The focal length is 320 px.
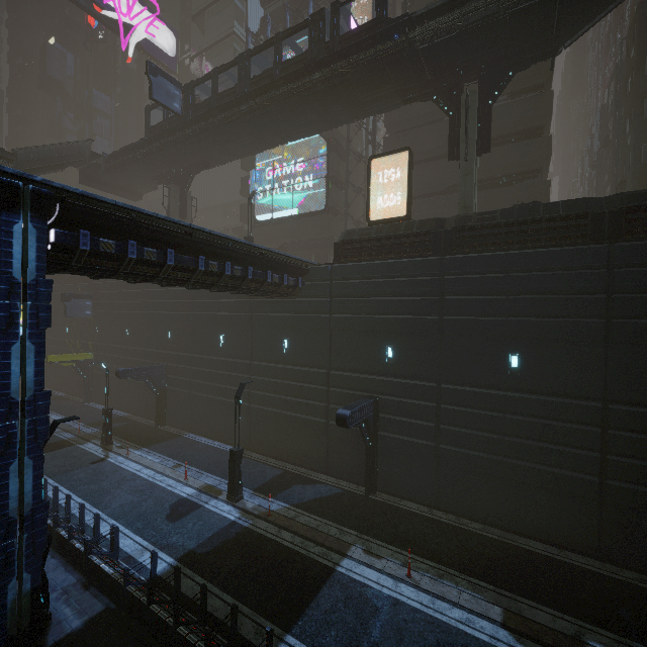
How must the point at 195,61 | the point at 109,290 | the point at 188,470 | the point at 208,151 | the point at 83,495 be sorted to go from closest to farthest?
the point at 83,495 < the point at 188,470 < the point at 208,151 < the point at 109,290 < the point at 195,61

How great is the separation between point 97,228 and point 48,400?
198 inches

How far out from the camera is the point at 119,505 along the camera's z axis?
14906 mm

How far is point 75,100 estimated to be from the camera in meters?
64.5

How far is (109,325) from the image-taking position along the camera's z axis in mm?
30938

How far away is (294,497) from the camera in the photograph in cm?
1596

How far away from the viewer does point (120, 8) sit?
42500 millimetres

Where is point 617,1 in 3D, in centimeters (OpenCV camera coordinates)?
(1448, -1587, 1595)

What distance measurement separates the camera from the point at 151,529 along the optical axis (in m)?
13.3

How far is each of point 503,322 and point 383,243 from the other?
699cm

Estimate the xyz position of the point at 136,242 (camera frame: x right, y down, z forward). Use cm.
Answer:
(-628, -274, 1090)

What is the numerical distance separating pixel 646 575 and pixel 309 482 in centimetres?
1363

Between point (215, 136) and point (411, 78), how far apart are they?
15392 millimetres

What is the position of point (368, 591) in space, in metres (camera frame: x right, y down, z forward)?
(1.47, 8.74, 10.54)

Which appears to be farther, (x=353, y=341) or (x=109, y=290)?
(x=109, y=290)

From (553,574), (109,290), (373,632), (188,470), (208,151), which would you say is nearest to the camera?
(373,632)

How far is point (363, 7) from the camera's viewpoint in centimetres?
3800

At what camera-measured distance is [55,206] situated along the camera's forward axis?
10.1m

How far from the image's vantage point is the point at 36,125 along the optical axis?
255 ft

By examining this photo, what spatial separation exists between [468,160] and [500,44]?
5822mm

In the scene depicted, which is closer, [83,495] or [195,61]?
[83,495]

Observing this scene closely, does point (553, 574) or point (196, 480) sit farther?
point (196, 480)

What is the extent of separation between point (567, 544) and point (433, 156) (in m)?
26.7
